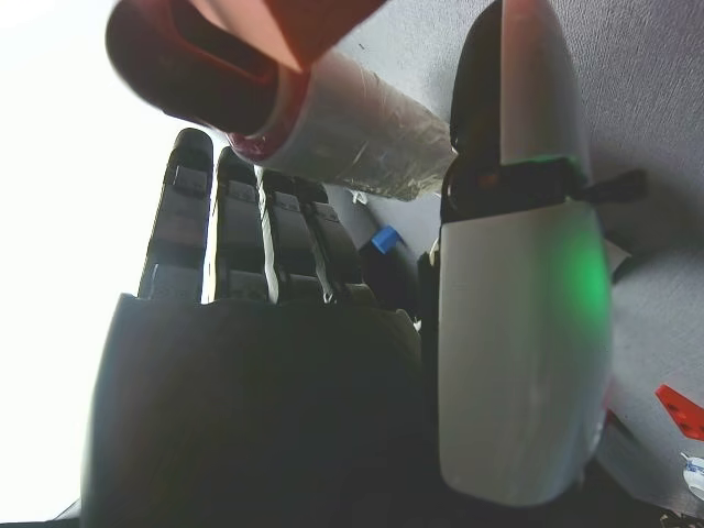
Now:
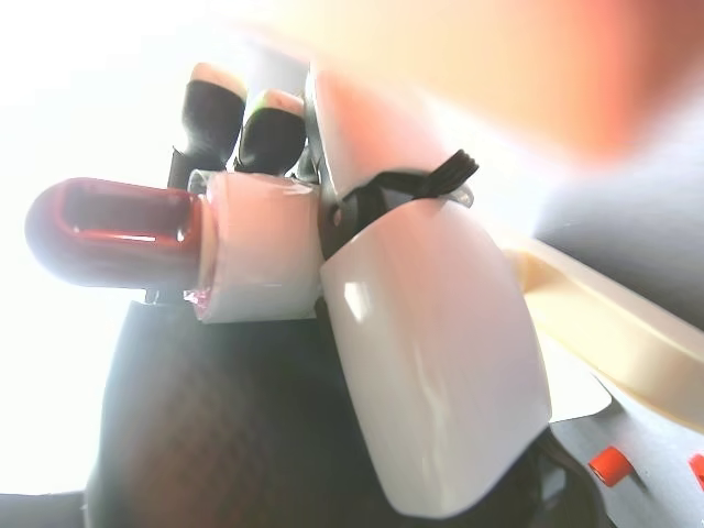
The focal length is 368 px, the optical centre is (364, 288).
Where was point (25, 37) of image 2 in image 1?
out of view
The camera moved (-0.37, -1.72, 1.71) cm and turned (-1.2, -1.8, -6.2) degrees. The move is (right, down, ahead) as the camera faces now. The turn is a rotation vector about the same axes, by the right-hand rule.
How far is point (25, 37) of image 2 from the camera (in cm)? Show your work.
In image 1: out of view, so can't triangulate
Depth by eye ≈ 33.4 cm
